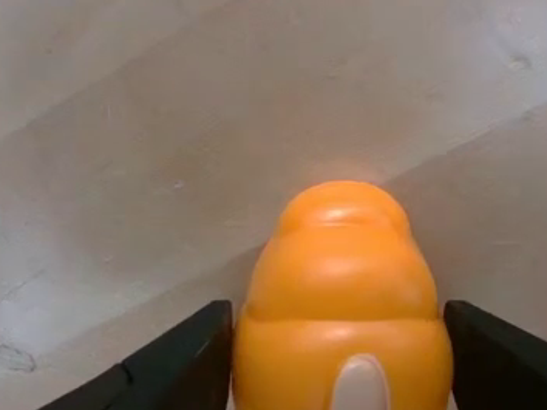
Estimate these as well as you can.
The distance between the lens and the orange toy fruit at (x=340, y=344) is 8.4 cm.
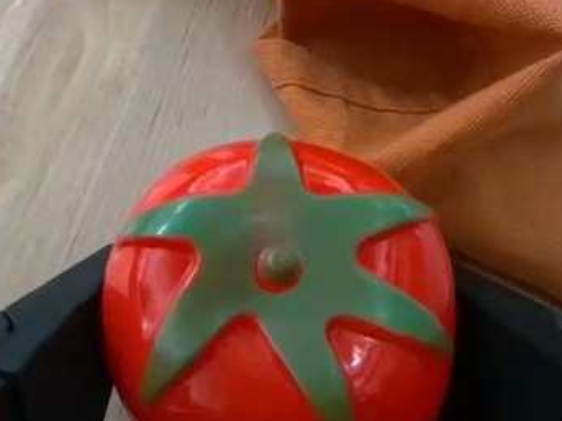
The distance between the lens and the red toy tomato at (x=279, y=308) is 7.2 cm.
